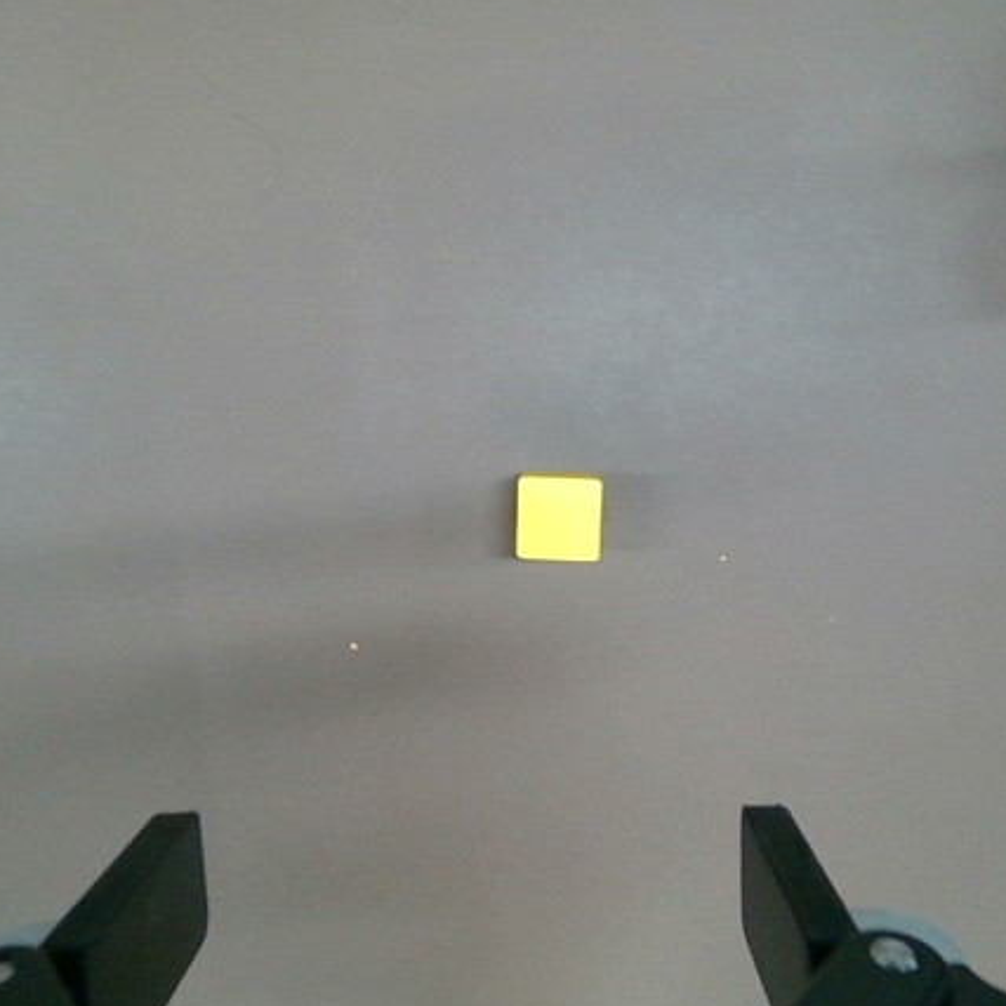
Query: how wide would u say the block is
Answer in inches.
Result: roughly 2.1in
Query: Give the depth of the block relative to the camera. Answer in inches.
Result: roughly 21.3in
